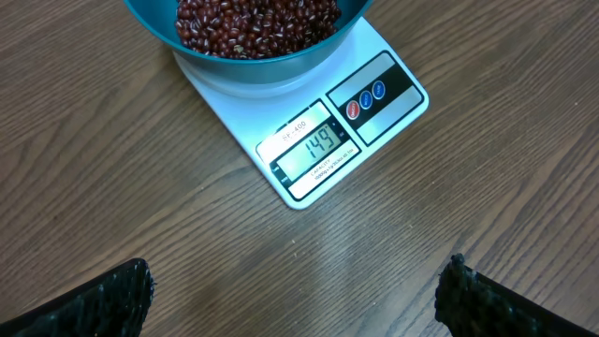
The camera sees the point at (x=429, y=300) at a depth of 24.1 cm.
The camera sees the point at (x=315, y=285) at a depth of 24.0 cm.
The camera sees the point at (x=359, y=26) at a depth of 26.0 cm.
The camera sees the point at (x=576, y=77) at a depth of 28.2 cm.
The camera sees the point at (x=339, y=85) at a depth of 25.1 cm.
The camera sees the point at (x=94, y=171) at a depth of 25.5 cm.
From the lens, the point at (x=478, y=51) is about 28.5 cm away.
A straight line from the point at (x=94, y=171) to the point at (x=429, y=300) would be 29.6 cm long.
